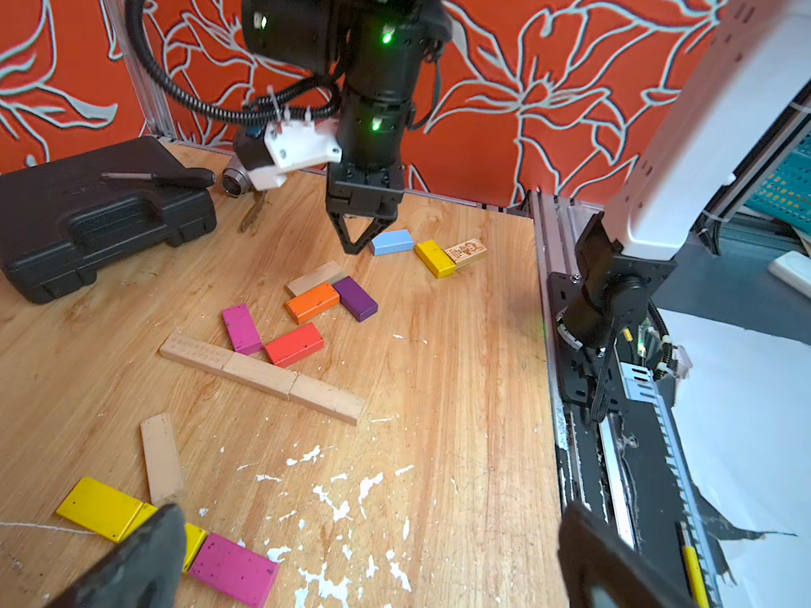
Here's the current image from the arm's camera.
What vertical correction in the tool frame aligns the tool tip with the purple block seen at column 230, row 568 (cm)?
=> Around 20.6 cm down, I think.
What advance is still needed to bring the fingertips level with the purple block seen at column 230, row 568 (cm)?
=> About 10.8 cm.
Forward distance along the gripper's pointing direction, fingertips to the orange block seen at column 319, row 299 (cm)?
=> 36.0 cm along the approach axis.
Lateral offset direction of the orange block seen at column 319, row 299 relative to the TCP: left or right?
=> Left, judging by the image.
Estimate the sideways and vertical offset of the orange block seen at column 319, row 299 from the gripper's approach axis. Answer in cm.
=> It's 6.6 cm left and 11.2 cm down.
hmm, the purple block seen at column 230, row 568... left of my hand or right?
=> My answer: left.
